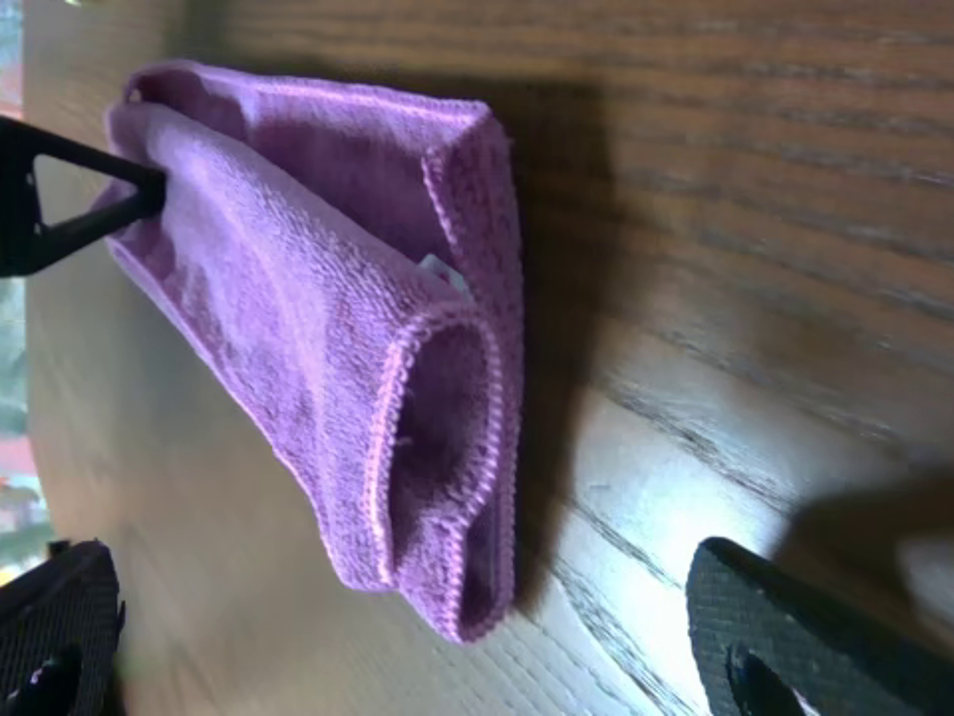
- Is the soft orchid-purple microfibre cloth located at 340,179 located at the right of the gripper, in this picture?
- No
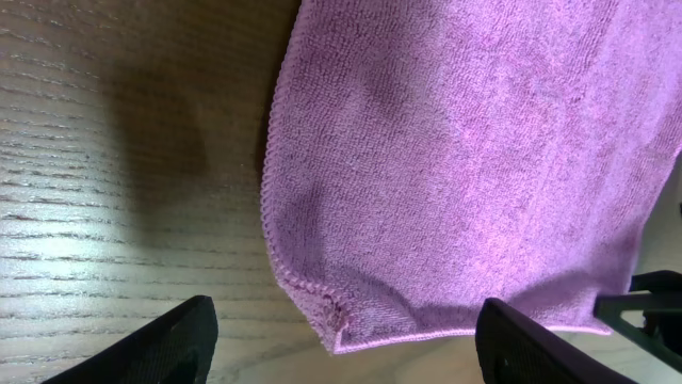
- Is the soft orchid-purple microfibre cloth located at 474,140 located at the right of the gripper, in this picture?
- Yes
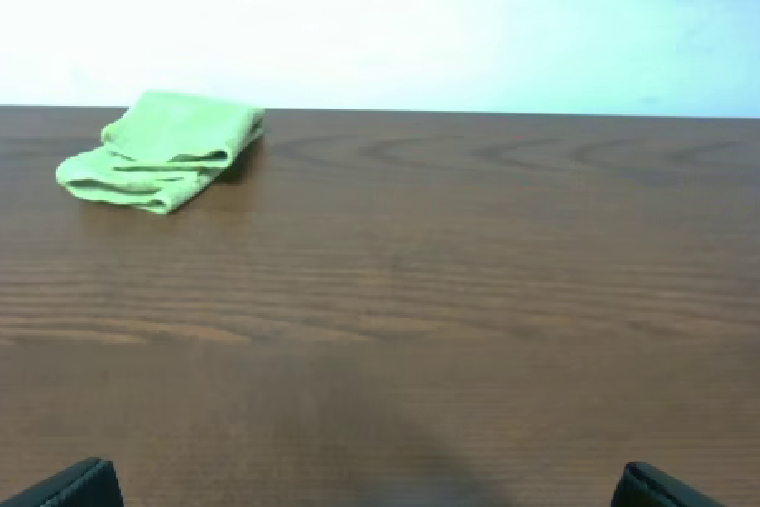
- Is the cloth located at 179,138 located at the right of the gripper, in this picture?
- No
